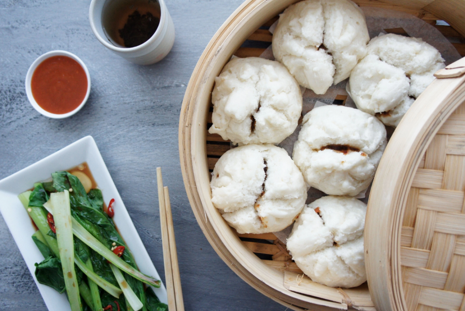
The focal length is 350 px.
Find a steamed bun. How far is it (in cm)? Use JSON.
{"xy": [257, 189], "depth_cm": 31.0}
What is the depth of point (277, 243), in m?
0.352
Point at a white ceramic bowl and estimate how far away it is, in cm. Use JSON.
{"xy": [32, 72], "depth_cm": 38.2}
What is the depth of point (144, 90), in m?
0.401
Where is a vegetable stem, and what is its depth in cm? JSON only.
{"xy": [54, 245], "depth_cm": 38.9}
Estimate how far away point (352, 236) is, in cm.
30.9
